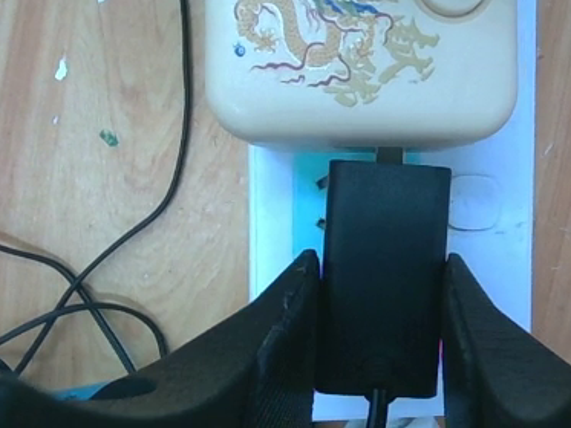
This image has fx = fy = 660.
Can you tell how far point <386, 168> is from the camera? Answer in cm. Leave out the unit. 13.1
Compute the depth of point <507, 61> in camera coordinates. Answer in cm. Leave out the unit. 11.0
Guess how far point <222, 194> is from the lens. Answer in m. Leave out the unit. 0.222
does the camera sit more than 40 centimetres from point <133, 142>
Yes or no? No.
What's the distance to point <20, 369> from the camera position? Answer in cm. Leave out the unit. 22.9
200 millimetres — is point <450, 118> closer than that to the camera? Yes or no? Yes.
